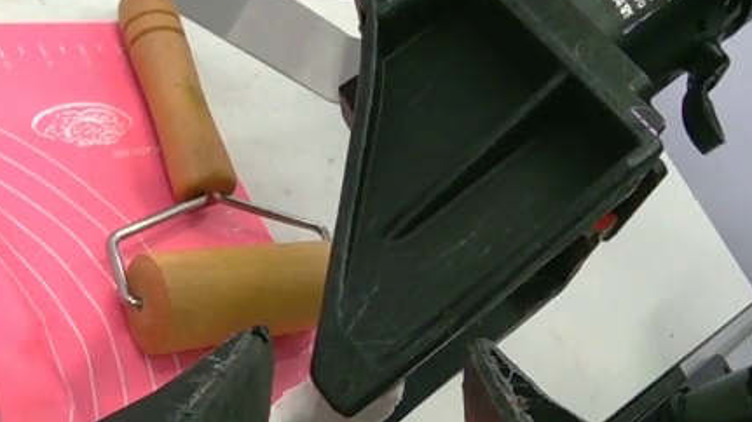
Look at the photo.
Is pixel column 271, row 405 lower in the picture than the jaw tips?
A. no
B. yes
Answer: B. yes
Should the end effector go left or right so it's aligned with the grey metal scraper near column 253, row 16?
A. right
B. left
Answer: B. left
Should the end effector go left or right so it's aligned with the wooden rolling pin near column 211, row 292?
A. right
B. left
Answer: B. left
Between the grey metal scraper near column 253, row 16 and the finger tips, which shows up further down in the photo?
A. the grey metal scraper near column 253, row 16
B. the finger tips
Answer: B. the finger tips
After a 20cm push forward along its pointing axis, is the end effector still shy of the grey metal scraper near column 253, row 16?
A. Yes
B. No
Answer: A. Yes
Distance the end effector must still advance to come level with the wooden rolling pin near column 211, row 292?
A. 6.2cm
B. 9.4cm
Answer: B. 9.4cm
